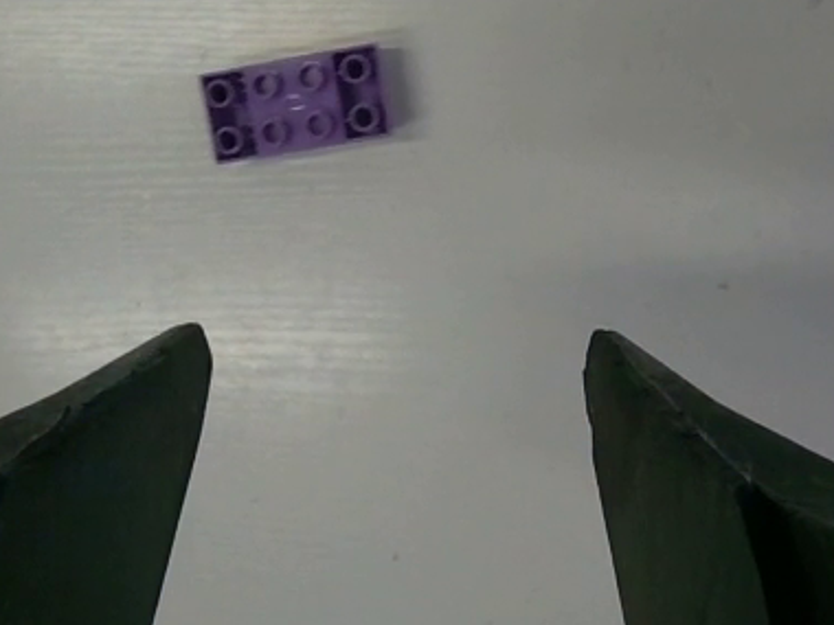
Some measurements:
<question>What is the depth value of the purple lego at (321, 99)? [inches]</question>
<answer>11.5in.</answer>
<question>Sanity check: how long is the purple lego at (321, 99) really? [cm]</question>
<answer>6.2cm.</answer>
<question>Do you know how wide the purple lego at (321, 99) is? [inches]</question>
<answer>1.2in.</answer>
